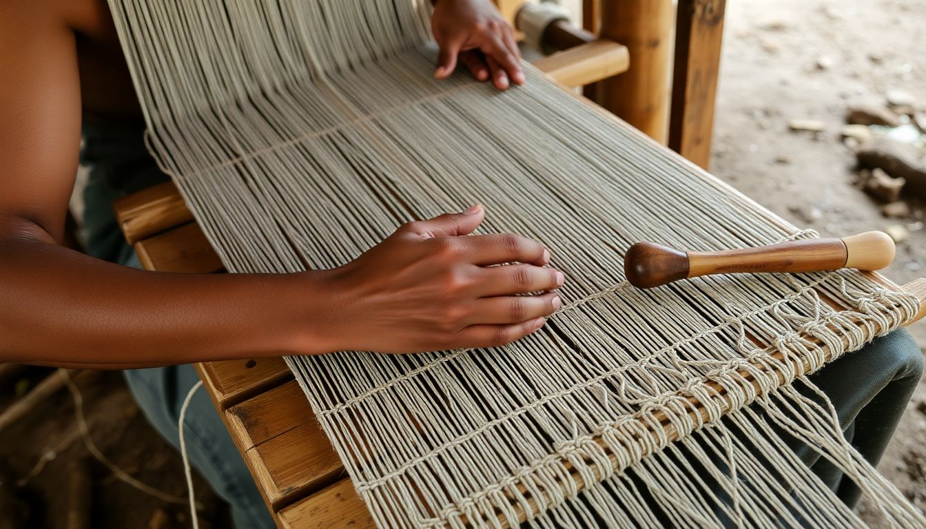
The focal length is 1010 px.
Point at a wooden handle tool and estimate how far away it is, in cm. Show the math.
Pixel: (758, 260)
Opposite edges: (624, 267), (894, 250)
Apparent size = sqrt((894 - 624)^2 + (267 - 250)^2) = 271 px
Real size ≈ 21.0 cm
Distance from the camera = focal length * real size / apparent size = 1010 * 21.0 / 271 = 78.3 cm
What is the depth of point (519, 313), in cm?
76.2
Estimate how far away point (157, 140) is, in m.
1.04
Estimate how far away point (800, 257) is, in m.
0.78
